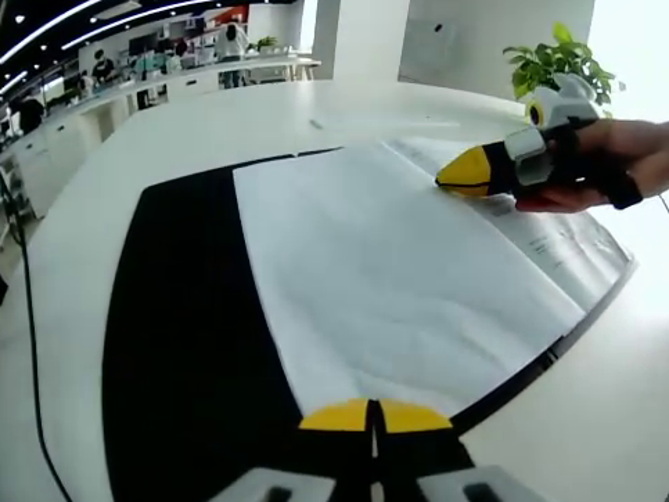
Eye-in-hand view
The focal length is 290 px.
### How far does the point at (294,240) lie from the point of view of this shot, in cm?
20.9

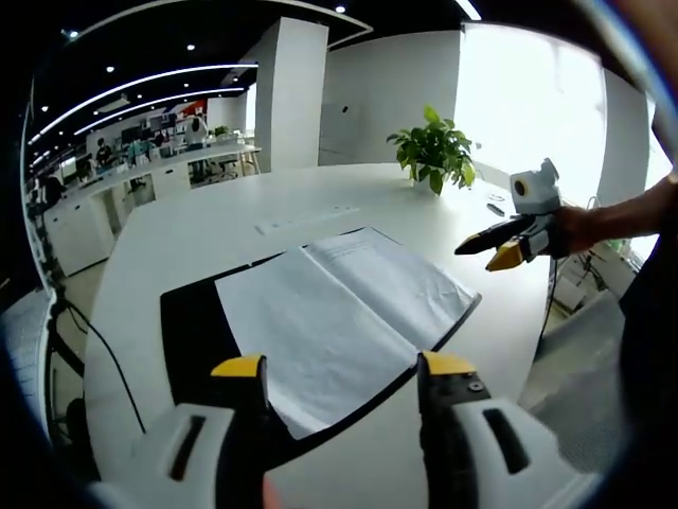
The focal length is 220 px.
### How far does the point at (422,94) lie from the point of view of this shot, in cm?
211.7

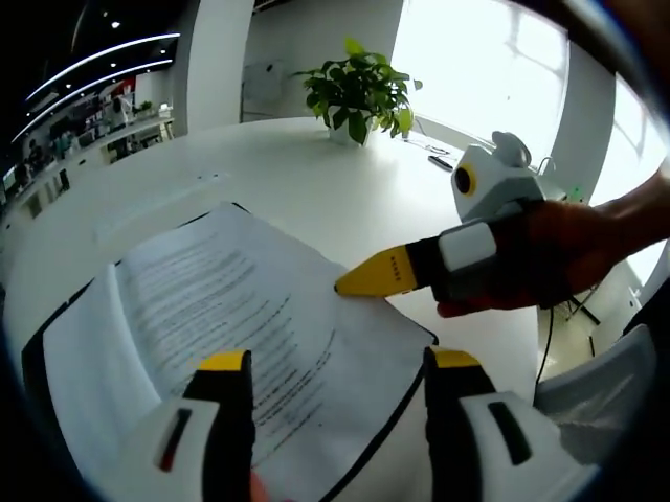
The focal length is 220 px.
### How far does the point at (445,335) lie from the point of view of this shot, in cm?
18.5

